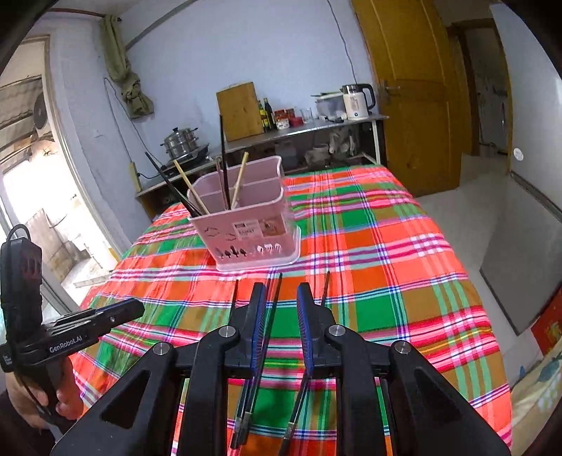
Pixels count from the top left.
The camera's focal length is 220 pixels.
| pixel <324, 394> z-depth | 16.2 cm |
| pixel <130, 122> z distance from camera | 123.2 cm |
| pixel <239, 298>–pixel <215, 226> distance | 10.8 cm |
